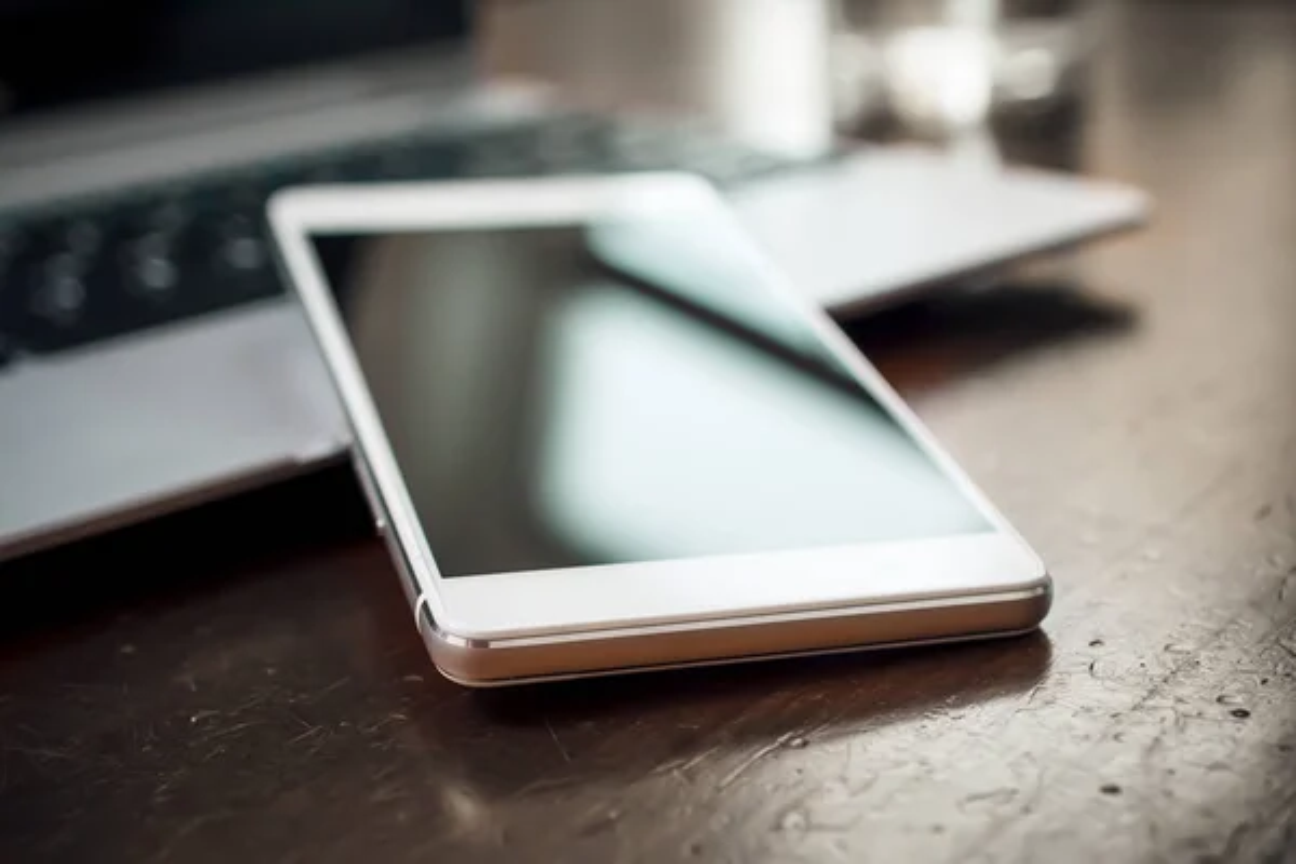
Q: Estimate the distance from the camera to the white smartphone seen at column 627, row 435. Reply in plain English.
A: Along the camera's viewing axis, the white smartphone seen at column 627, row 435 is 13 inches out.
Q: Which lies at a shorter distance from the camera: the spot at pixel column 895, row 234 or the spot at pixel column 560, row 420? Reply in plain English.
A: Of the spot at pixel column 895, row 234 and the spot at pixel column 560, row 420, the one in front from the camera's view is the spot at pixel column 560, row 420.
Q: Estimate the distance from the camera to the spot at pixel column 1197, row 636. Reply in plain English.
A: The estimated depth of the spot at pixel column 1197, row 636 from the camera is 12 inches.
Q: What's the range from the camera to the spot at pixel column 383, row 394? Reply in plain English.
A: The distance between the lens and the spot at pixel column 383, row 394 is 14 inches.
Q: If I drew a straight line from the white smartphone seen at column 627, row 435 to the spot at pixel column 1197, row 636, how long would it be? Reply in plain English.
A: The direct distance between the white smartphone seen at column 627, row 435 and the spot at pixel column 1197, row 636 works out to 3 inches.
